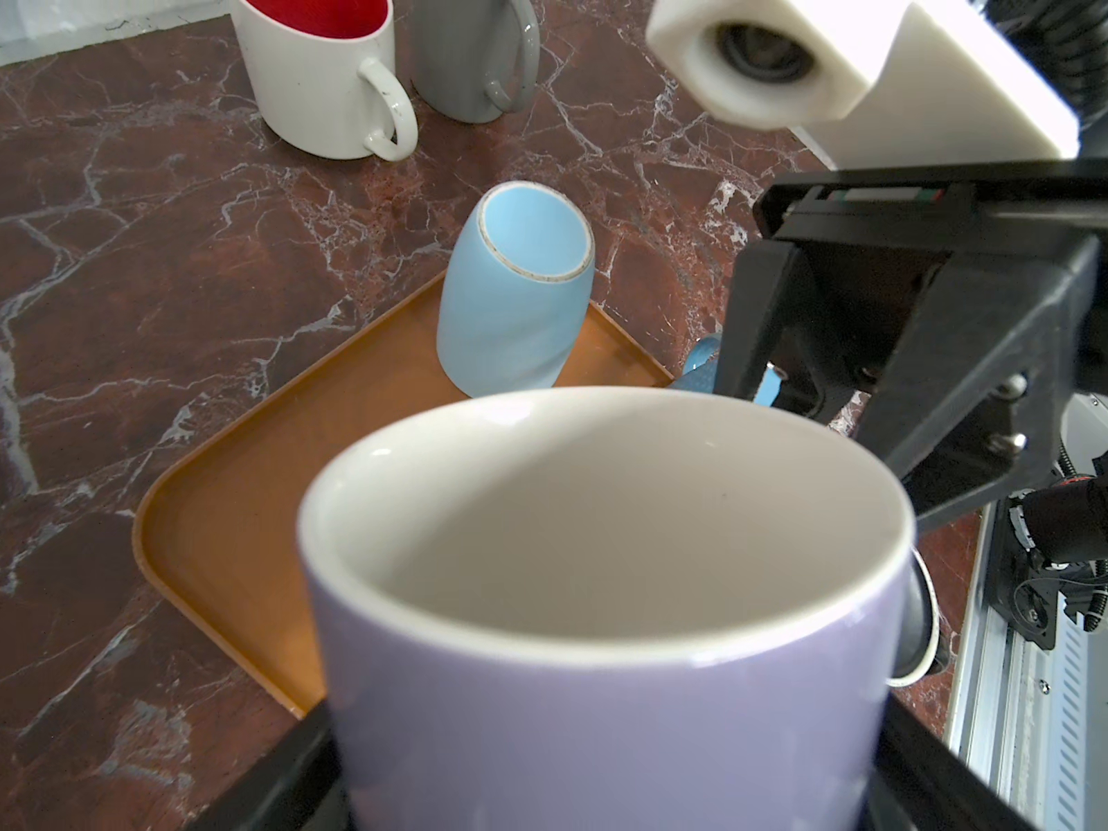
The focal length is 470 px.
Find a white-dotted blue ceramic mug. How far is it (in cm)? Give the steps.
Location: (524, 252)
Edges: (446, 277), (586, 308)
Size in pixels = √((586 - 446)² + (308 - 277)²) = 143 px
Real size ≈ 7.2 cm
Distance from the camera = focal length · real size / size in pixels = 470 · 7.2 / 143 = 23.7 cm
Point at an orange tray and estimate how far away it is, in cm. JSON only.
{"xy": [215, 523], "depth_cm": 22.1}
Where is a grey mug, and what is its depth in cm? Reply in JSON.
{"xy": [478, 39], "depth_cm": 32.3}
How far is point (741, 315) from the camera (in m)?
0.14
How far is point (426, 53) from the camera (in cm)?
34.2
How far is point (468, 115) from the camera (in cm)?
37.3
